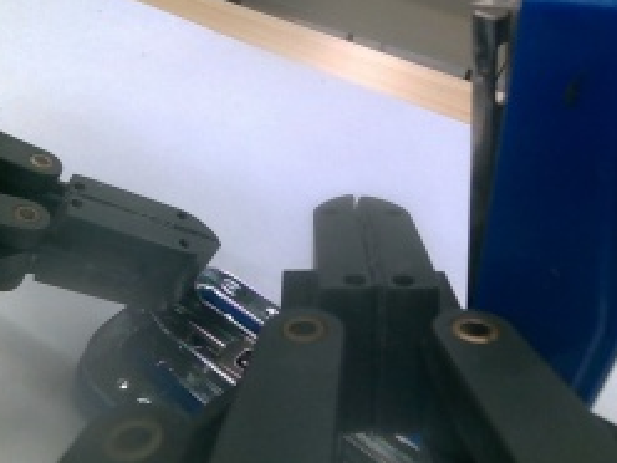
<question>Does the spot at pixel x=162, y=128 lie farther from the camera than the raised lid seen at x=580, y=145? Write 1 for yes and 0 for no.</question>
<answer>1</answer>
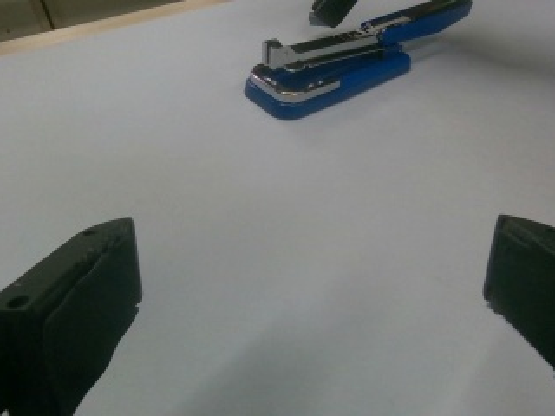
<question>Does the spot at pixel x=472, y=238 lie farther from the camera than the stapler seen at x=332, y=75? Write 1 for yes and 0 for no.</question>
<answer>0</answer>
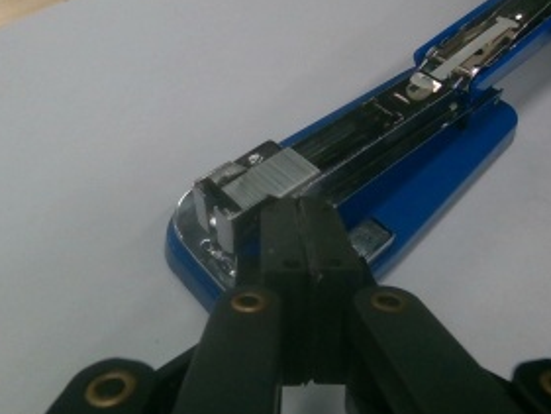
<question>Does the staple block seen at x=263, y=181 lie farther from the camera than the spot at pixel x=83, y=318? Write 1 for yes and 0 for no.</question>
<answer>0</answer>
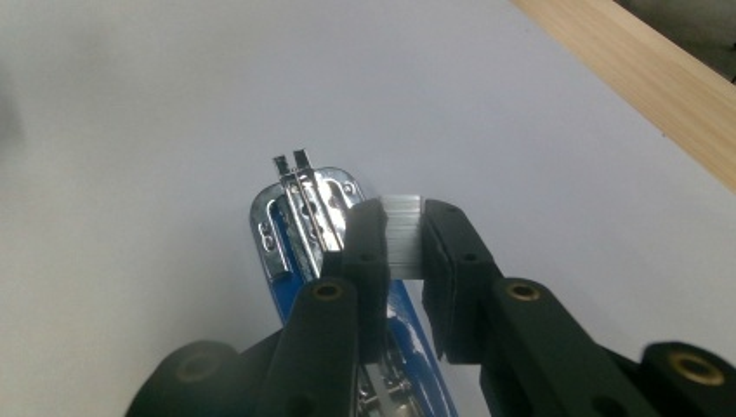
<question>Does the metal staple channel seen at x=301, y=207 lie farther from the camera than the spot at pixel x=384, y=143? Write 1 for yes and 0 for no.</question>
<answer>0</answer>
